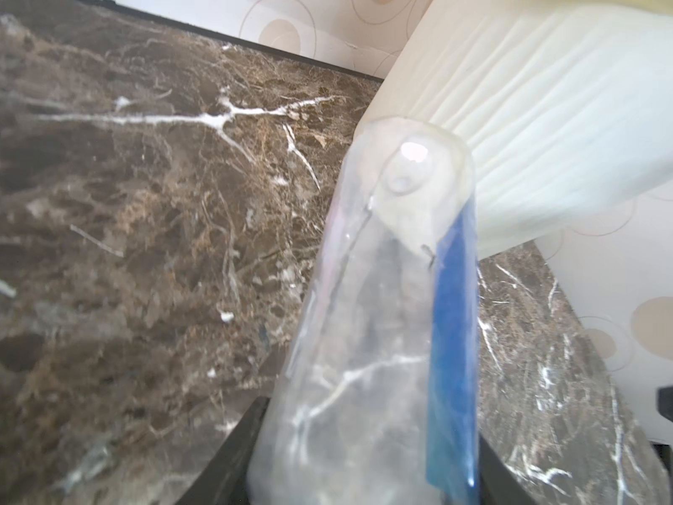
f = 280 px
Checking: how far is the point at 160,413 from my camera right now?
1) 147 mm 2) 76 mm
1
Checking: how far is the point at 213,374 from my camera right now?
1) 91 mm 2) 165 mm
2
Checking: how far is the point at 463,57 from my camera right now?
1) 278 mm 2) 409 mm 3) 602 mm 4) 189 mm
4
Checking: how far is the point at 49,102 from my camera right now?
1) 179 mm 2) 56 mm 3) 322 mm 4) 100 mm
1
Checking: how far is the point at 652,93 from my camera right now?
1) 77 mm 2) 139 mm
2
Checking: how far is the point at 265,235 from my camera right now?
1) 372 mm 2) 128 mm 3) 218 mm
3
